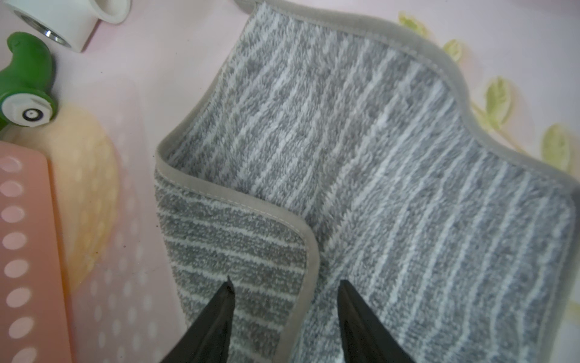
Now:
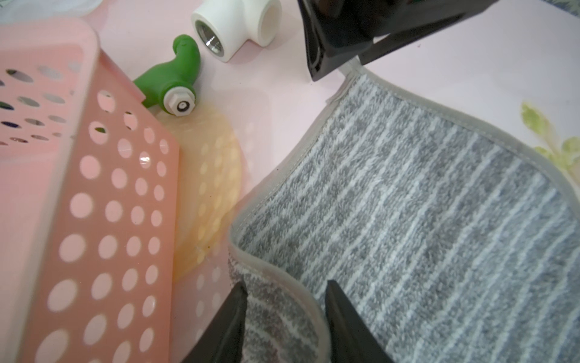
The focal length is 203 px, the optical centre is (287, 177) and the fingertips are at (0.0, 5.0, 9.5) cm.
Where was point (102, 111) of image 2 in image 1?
out of view
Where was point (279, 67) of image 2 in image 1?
[140, 42]
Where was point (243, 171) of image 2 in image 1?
[118, 167]
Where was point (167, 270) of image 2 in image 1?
[54, 287]
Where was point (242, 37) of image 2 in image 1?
[88, 19]
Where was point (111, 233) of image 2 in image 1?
out of view
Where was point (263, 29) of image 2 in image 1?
[102, 2]
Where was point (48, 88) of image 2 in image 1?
out of view
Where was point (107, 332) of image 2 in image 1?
out of view
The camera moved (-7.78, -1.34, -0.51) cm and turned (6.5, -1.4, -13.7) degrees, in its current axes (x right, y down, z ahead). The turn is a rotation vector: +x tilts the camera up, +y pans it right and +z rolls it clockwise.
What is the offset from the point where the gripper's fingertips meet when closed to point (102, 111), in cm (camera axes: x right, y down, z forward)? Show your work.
In image 1: out of view, so can't triangulate
Depth by eye ≈ 8.7 cm
Right of the camera = (x − centre x) × depth ÷ focal length = (102 − 287) × 8.7 ÷ 203 = -7.9 cm
Down from the camera = (y − centre y) × depth ÷ focal length = (111 − 177) × 8.7 ÷ 203 = -2.8 cm
Offset = (right, down, depth) − fingertips = (-7.9, -2.8, 8.7) − (0.0, 5.0, 9.5) = (-7.9, -7.8, -0.8) cm
Between the fingers? no
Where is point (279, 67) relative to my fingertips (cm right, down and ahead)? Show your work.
In image 1: (140, 42)
Lens distortion: small
With the camera's turn undone = (140, 42) rotated by (-6.5, 1.4, 13.7) degrees = (188, 48)
Disparity in x = 188 − 279 = -91 px
Pixels from centre = 188 − 287 = -99 px
Depth = (focal length × move right − pixels from centre × move ahead) ÷ disparity = (203 × (-7.78) − (-99) × (-0.51)) ÷ (-91) = (-1579.34 − 50.49) ÷ (-91) = -1629.83 ÷ (-91) = 17.9 cm
Right of the camera ≈ -0.6 cm
Down from the camera ≈ -9.0 cm
Offset = (right, down, depth) − fingertips = (-0.6, -9.0, 17.9) − (0.0, 5.0, 9.5) = (-0.6, -14.0, 8.4) cm
Between the fingers? no
